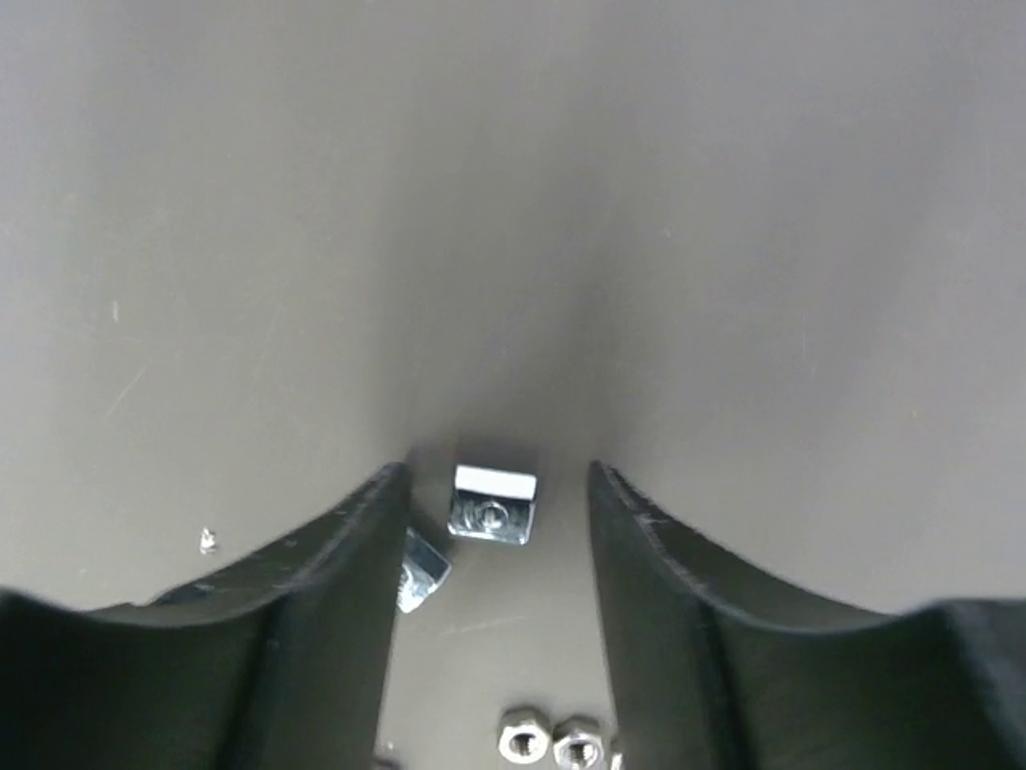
To fit around the small square nut seen at (492, 501), the fingers should spread 2.0 centimeters.
As for the small square nut seen at (492, 501) and the hexagonal nut seen at (525, 737), the farther away is the hexagonal nut.
